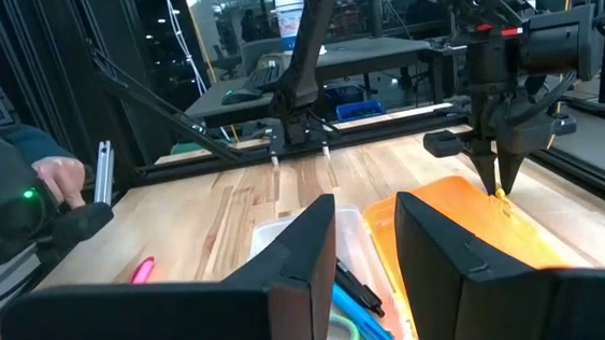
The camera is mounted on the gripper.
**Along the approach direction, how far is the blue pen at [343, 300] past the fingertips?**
6.0 inches

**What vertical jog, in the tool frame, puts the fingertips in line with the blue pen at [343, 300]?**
down 7.5 inches

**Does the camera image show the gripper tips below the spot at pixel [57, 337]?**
no

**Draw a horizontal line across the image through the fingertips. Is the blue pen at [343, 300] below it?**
yes

